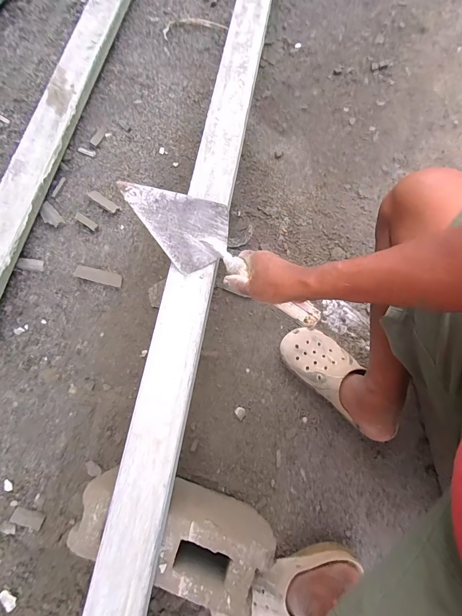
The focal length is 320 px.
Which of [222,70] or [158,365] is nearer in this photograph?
[158,365]

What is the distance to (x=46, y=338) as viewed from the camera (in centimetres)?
73.5

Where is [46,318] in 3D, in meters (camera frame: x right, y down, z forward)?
(-0.427, 0.024, 0.742)

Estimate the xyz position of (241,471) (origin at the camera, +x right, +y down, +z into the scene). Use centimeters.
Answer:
(2.2, 33.5, 65.5)

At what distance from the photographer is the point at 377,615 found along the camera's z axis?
0.348 m

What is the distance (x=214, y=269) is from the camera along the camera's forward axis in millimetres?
545

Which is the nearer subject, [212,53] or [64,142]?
[64,142]

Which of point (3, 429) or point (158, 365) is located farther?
point (3, 429)

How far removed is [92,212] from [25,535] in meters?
0.709

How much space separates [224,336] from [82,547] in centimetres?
43.6

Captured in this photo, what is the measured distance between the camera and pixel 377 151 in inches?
32.97

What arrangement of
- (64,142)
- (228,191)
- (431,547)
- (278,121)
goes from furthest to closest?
(278,121), (64,142), (228,191), (431,547)

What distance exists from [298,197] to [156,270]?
0.401 meters

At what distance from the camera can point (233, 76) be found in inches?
26.52

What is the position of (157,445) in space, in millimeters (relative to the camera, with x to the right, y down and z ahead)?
(-107, 201, 468)

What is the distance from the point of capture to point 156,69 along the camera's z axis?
0.964 m

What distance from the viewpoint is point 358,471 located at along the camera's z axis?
0.653 meters

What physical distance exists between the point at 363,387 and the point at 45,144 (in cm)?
88.6

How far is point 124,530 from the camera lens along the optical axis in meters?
0.438

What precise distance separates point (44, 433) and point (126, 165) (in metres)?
0.670

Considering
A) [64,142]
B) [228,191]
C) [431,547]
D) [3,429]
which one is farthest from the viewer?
[64,142]

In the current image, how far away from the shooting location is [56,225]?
2.556 ft

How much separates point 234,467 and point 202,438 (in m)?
0.089
